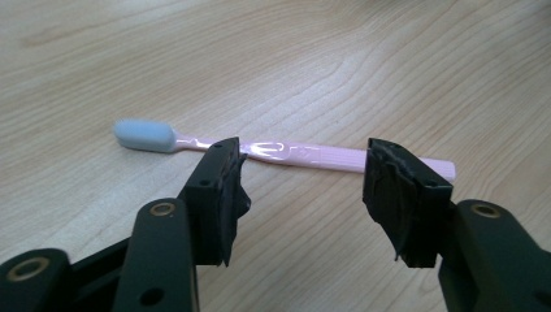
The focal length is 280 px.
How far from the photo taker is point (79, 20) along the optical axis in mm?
153

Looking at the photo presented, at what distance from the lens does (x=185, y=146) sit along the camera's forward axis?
145 mm

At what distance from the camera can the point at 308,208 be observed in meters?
0.15

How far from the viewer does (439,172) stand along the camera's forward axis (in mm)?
166

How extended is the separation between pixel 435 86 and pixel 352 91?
2.42 inches

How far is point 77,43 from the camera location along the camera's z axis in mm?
149

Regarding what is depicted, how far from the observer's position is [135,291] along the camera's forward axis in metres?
0.05

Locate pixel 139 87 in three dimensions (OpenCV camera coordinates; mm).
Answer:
(-72, -36, 149)

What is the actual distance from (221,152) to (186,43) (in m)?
0.10

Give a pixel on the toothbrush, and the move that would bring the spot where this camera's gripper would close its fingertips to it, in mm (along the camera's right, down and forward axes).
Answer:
(306, 156), offset (7, -7, 41)

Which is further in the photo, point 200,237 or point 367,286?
point 367,286

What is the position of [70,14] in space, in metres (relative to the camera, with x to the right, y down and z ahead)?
(-0.112, -0.077, 0.153)

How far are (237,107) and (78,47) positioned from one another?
0.292 ft

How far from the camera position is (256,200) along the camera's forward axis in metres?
0.14

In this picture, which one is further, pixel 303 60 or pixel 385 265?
pixel 303 60

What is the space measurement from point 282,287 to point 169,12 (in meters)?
0.16

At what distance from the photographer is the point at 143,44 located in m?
0.16

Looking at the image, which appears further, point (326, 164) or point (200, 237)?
point (326, 164)
